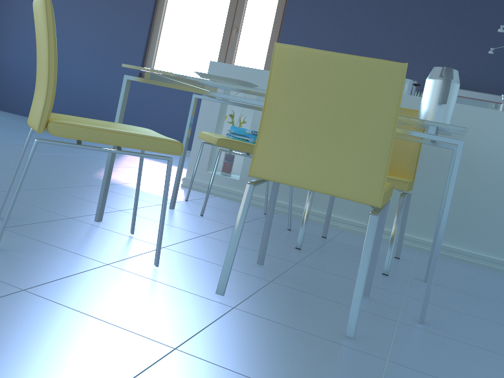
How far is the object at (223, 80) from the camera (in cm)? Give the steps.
Endpoints: (198, 75), (258, 86)
Actual size ≈ 21.9 cm
Size in pixels = √((258 − 198)² + (86 − 75)²) = 61 px
Focal length ≈ 570 px
Depth = focal length × actual size ÷ size in pixels = 570 × 21.9 ÷ 61 = 204.6 cm
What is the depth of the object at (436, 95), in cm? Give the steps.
Endpoints: (446, 66), (434, 121)
Actual size ≈ 20.2 cm
Size in pixels = √((446 − 434)² + (121 − 66)²) = 56 px
Depth = focal length × actual size ÷ size in pixels = 570 × 20.2 ÷ 56 = 205.6 cm
